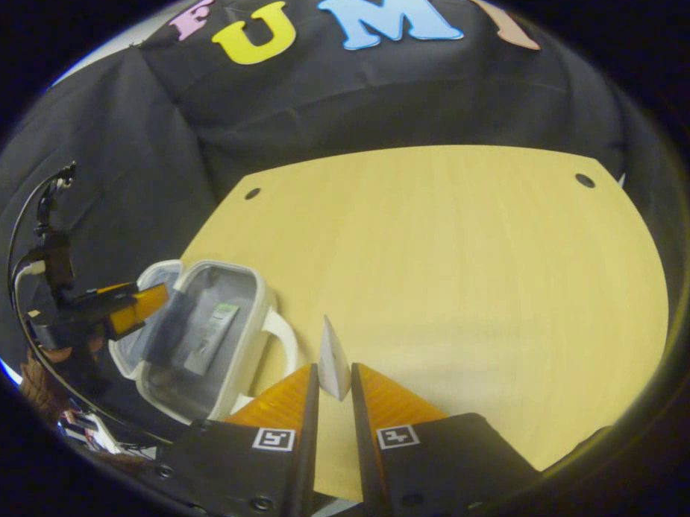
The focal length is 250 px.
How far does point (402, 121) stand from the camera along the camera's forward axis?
0.632m

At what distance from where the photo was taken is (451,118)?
56.4 centimetres

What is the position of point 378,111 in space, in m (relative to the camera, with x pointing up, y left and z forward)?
(0.534, -0.114, 0.629)

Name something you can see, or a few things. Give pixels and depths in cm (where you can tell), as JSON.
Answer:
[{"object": "wooden table", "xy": [451, 250], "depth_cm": 32.2}, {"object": "cable rig", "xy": [44, 210]}, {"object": "suitcase handle", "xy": [286, 338], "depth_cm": 26.2}, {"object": "thin pale tube", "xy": [332, 354]}]

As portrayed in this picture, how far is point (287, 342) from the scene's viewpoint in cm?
25.9

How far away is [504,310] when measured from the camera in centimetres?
24.5

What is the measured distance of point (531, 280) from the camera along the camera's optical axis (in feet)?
0.819

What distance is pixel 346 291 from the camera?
1.099 ft

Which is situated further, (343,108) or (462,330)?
(343,108)

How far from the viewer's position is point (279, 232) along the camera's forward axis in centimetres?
46.8

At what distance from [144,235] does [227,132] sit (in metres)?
0.617

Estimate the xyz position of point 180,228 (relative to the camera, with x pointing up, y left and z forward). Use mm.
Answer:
(162, 749, 902)

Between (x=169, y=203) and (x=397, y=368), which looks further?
(x=169, y=203)

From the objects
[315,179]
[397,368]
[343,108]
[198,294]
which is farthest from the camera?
[343,108]

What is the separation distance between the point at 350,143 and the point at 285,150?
275mm

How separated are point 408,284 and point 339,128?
69.1 cm

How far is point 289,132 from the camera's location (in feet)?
2.559

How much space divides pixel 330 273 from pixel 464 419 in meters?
0.312
